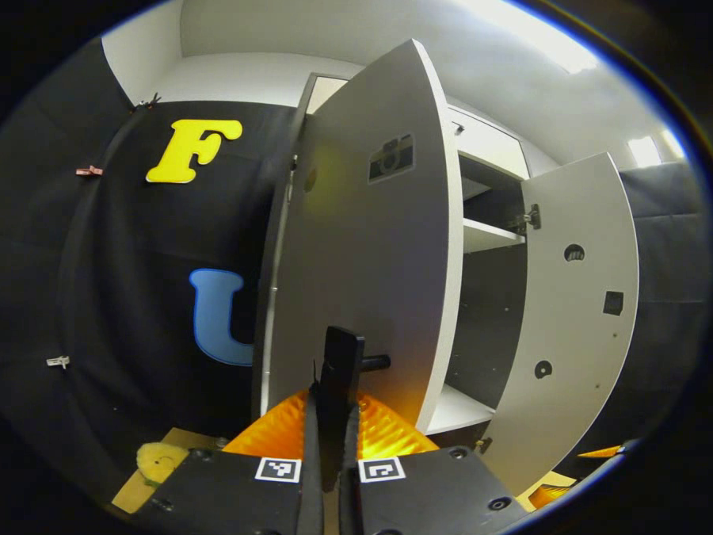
(1) Camera-to-black handle at (341, 356) range, in cm?
Solution: 11.6 centimetres
(2) Camera-to-spot at pixel (302, 146) range, in cm?
Solution: 33.7 centimetres
(3) Camera-to-spot at pixel (115, 328) range, in cm?
Solution: 48.6 centimetres
(4) Camera-to-spot at pixel (162, 403) range, in cm?
Solution: 52.3 centimetres
(5) Camera-to-spot at pixel (254, 263) range, in cm?
Solution: 66.3 centimetres
